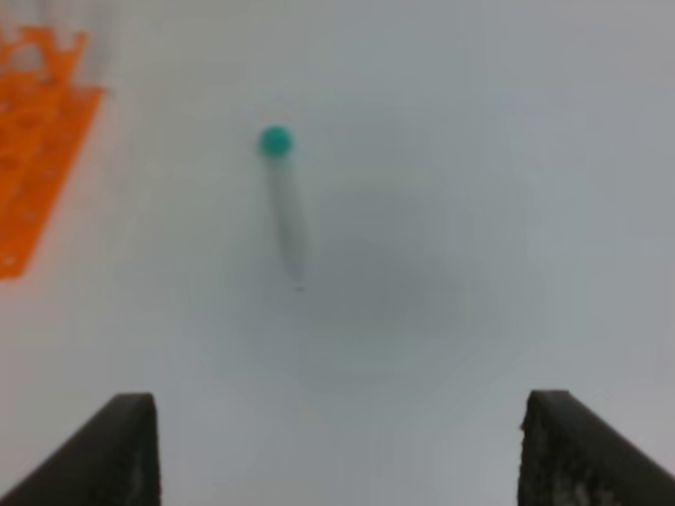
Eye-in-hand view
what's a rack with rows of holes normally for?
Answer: It holds tubes or similar items upright and in order.
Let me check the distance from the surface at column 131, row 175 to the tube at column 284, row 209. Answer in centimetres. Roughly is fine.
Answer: Approx. 10 centimeters
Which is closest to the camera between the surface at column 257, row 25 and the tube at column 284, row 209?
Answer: The tube at column 284, row 209
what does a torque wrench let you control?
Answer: How tightly a fastener is turned.
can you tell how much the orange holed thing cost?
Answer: No, can't tell from a photo.
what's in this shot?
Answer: A blurry view of a pale surface with a thin translucent tube with a green top on it, part of an orange holed rack at the left edge, and two dark gripper tips at the bottom.
